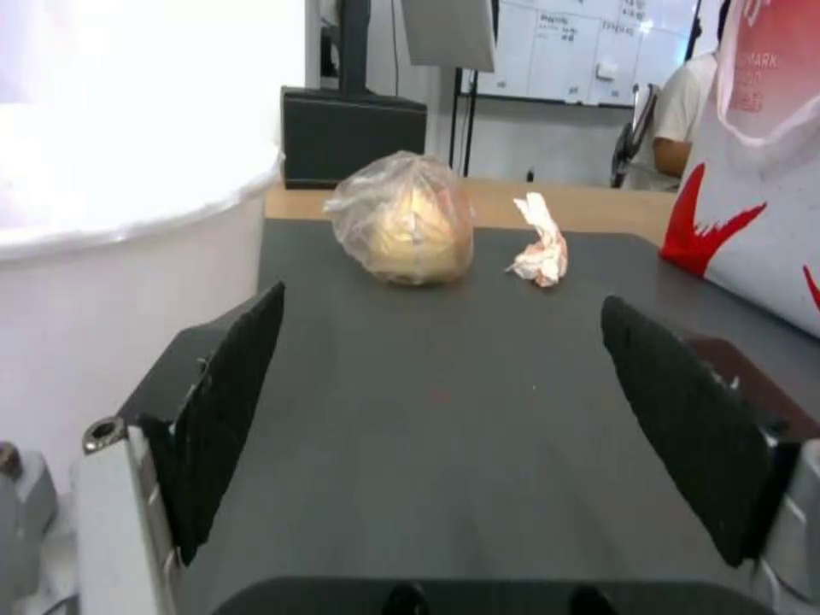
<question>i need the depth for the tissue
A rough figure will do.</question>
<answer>38 cm</answer>
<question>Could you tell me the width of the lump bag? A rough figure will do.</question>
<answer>11 cm</answer>
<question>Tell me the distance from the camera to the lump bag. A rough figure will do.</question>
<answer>32 cm</answer>
